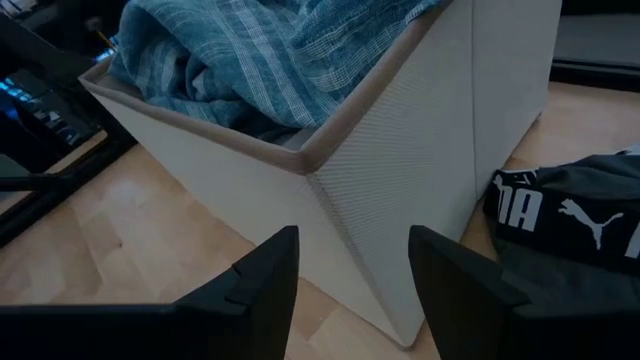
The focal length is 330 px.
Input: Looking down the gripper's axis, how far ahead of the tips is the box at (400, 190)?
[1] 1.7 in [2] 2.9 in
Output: 1
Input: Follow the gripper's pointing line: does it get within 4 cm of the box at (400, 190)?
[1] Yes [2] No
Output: 1
